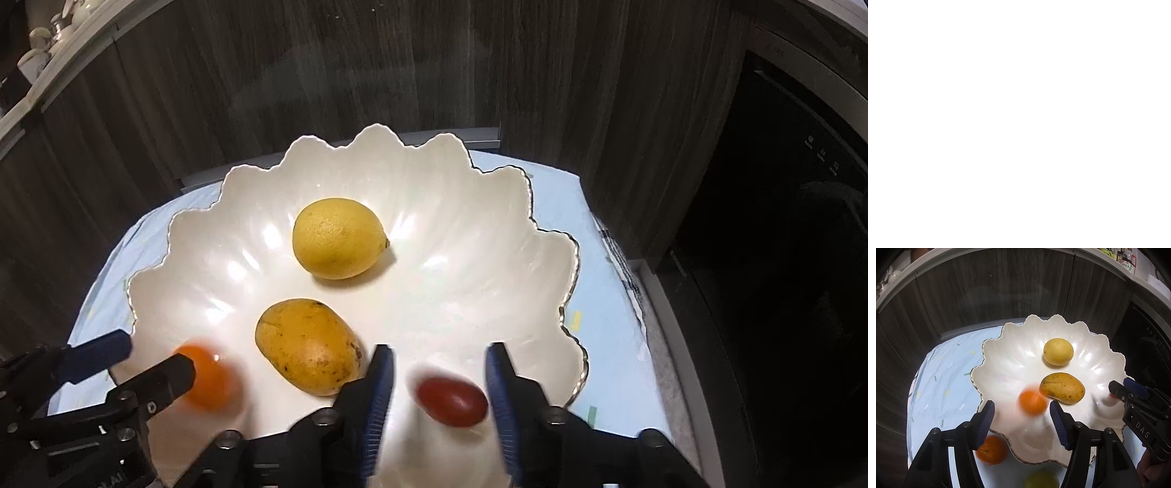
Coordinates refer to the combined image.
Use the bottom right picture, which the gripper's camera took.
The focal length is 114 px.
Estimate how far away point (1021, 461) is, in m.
0.085
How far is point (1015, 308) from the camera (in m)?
0.402
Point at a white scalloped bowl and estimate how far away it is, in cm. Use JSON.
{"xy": [1004, 366], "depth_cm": 20.8}
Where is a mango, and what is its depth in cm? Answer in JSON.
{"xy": [1062, 390], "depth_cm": 16.6}
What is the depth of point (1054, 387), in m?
0.173
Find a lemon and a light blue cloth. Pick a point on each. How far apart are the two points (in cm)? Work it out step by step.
Lemon: at (1058, 351), depth ≈ 19.1 cm
Light blue cloth: at (937, 381), depth ≈ 21.0 cm
Offset across the image ≈ 26.8 cm
Depth offset = 21.0 - 19.1 = 1.9 cm
Total distance = √(offset across the image² + depth offset²) = √(26.8² + 1.9²) = 26.9 cm
